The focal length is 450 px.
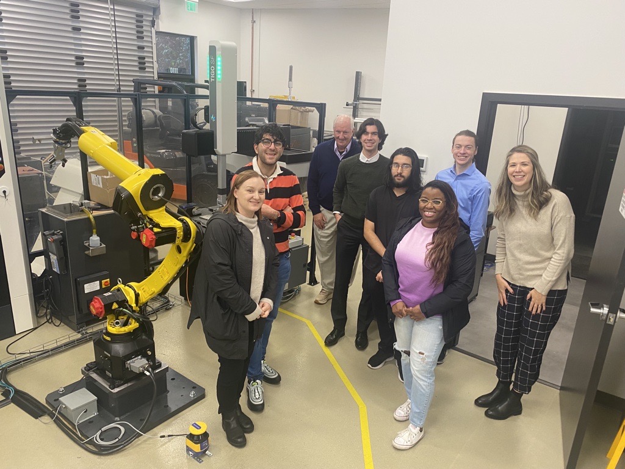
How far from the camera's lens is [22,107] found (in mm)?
6184

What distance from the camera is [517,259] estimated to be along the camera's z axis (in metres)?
2.66

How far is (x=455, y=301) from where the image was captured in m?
2.33

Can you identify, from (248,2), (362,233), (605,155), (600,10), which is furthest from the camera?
(248,2)

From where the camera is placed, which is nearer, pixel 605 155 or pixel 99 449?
pixel 99 449

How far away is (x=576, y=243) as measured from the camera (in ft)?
19.9

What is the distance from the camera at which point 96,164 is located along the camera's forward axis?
12.9ft

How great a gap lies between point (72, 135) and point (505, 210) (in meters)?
2.62

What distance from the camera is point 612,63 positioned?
2.64 metres

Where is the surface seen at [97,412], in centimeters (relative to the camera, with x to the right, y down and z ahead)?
(-126, 105, 263)

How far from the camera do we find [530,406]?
3.02m

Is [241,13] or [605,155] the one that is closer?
[605,155]

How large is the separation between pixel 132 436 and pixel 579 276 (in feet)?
17.2

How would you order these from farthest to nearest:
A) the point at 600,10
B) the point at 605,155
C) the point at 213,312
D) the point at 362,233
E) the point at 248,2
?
the point at 248,2, the point at 605,155, the point at 362,233, the point at 600,10, the point at 213,312

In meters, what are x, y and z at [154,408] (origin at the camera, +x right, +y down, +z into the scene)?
(-0.96, 1.05, 2.70)

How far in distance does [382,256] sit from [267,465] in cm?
131

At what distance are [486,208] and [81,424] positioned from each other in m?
2.85

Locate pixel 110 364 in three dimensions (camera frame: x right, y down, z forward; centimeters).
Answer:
(-116, 74, 256)

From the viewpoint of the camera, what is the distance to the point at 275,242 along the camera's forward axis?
286 centimetres

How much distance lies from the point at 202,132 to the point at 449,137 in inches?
71.3

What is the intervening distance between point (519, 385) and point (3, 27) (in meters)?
7.35

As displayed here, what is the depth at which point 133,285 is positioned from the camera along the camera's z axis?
2.54 metres

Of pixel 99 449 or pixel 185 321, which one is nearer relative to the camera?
pixel 99 449
